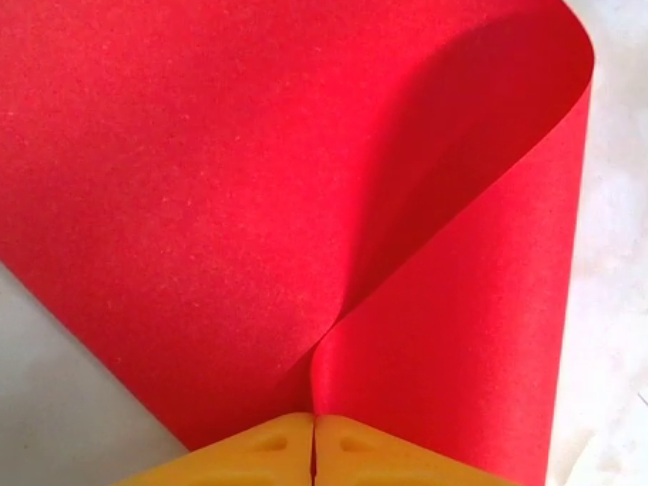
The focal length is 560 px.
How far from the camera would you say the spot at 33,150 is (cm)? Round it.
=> 7 cm, roughly.
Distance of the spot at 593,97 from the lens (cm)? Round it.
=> It's roughly 11 cm from the lens.
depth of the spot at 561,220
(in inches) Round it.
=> It's roughly 4 in from the lens.
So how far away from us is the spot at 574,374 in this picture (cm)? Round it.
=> The camera is 12 cm from the spot at 574,374.
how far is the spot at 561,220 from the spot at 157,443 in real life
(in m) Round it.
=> That's roughly 0.08 m.
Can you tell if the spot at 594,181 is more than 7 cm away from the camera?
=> yes
